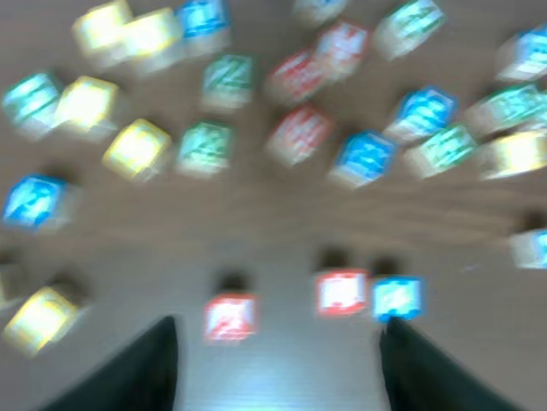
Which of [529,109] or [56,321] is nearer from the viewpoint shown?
[56,321]

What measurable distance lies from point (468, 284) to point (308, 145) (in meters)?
0.19

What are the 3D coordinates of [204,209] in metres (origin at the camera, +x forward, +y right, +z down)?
(0.315, -0.058, 0.003)

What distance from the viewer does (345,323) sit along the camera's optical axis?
31.1 centimetres

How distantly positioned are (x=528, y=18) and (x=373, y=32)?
16.0 cm

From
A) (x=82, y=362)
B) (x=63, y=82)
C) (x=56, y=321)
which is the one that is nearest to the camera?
(x=56, y=321)

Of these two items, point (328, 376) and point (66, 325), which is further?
point (328, 376)

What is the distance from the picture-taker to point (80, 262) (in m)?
0.30

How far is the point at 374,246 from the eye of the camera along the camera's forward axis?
1.052ft

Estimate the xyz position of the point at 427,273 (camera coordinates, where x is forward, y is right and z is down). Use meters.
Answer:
(0.321, 0.135, 0.059)

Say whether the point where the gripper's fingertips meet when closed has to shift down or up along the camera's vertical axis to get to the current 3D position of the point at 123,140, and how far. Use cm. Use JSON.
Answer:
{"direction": "up", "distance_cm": 8.4}

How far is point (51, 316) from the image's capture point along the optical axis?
0.881 ft

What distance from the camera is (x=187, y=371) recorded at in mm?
298

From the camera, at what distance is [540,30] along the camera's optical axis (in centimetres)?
35.9

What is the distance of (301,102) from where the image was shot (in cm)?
33.2

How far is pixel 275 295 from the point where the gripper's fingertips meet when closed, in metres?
0.22

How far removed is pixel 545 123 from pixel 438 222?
0.12 m

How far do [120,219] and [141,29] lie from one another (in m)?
0.16

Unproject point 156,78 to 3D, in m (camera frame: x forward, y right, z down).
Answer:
(0.327, -0.103, -0.112)

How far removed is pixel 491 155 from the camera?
0.33 m

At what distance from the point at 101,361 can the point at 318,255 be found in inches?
7.67

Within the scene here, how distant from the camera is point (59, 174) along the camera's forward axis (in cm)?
31.1

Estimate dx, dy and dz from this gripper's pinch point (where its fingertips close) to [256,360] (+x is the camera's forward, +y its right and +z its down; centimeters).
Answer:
(20.8, -1.4, 9.3)

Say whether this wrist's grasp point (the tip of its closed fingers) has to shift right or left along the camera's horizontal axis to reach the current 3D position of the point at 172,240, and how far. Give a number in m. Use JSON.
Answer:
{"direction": "left", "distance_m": 0.084}

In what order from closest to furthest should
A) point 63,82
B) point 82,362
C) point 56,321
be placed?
1. point 56,321
2. point 82,362
3. point 63,82

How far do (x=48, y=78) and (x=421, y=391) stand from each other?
0.37 metres

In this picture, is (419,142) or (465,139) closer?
(419,142)
